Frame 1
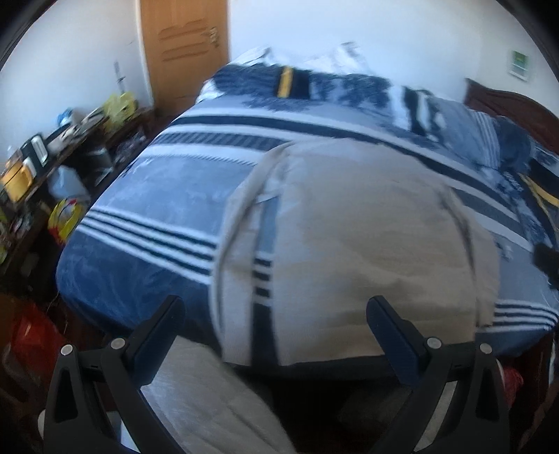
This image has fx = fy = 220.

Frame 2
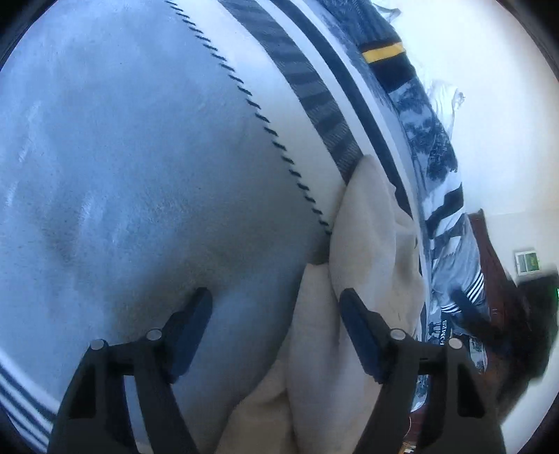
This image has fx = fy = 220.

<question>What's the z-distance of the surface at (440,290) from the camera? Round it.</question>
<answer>71 centimeters.</answer>
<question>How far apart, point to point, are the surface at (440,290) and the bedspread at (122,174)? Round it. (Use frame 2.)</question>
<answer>105 centimeters.</answer>
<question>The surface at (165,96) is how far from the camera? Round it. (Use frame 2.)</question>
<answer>10 centimeters.</answer>
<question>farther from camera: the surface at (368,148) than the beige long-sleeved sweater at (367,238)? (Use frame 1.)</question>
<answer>Yes.</answer>
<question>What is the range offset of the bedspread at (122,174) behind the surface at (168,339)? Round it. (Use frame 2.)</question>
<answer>2 centimeters.</answer>
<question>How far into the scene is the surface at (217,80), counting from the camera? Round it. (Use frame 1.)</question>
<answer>86 centimeters.</answer>
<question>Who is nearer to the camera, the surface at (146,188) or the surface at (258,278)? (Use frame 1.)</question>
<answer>The surface at (258,278).</answer>
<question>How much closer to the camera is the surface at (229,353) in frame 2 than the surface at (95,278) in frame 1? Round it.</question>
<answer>19 centimeters.</answer>
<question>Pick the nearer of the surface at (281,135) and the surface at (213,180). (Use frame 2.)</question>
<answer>The surface at (213,180).</answer>
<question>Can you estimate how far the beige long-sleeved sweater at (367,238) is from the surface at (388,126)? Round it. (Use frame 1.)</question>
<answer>71 centimeters.</answer>
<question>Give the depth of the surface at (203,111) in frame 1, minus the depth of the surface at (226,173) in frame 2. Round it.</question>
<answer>67 centimeters.</answer>
